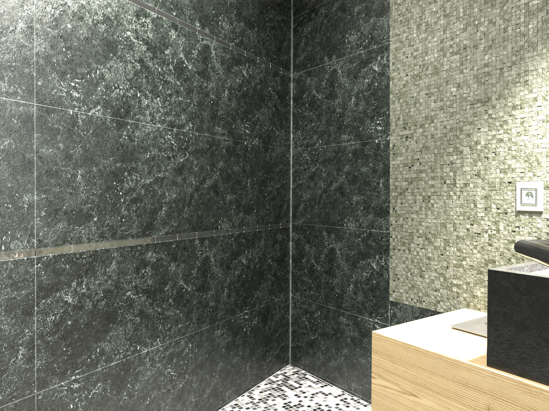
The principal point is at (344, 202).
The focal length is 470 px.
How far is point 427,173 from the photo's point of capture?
8.29 feet

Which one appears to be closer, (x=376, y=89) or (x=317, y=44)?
(x=376, y=89)

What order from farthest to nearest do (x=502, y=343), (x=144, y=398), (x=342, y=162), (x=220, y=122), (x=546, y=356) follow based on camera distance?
(x=342, y=162), (x=220, y=122), (x=144, y=398), (x=502, y=343), (x=546, y=356)

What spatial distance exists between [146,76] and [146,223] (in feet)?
2.33

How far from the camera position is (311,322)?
335 cm

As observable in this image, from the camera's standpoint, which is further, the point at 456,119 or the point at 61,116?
the point at 456,119

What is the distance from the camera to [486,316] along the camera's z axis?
7.06 ft

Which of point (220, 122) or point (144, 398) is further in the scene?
point (220, 122)

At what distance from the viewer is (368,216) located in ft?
9.47

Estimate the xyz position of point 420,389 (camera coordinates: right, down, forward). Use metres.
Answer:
(0.28, 0.70, 1.74)

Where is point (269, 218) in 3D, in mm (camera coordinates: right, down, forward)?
(-526, 112, 3267)

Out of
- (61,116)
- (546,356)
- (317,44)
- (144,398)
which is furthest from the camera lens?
(317,44)

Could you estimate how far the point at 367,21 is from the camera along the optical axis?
2886 millimetres

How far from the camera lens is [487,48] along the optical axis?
7.37ft

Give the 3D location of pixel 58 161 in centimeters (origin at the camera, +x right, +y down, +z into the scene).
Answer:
(-113, -16, 185)

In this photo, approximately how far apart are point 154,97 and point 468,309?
73.4 inches

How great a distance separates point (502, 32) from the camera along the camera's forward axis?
2182 millimetres

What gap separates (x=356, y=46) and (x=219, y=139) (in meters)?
1.04

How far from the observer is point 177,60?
2.44 meters

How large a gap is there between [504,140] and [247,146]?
161 centimetres

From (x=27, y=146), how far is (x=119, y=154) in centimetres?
41

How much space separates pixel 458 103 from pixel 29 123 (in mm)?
1870

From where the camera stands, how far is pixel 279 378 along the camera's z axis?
328 centimetres
